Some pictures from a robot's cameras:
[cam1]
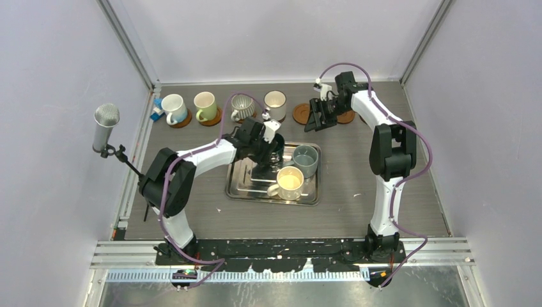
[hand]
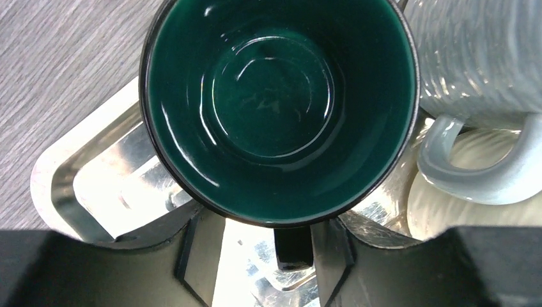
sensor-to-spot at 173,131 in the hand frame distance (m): 0.092
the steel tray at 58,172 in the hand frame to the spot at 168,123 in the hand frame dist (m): 0.136
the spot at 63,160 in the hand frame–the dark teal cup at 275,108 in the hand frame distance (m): 0.147
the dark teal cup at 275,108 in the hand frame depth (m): 0.121
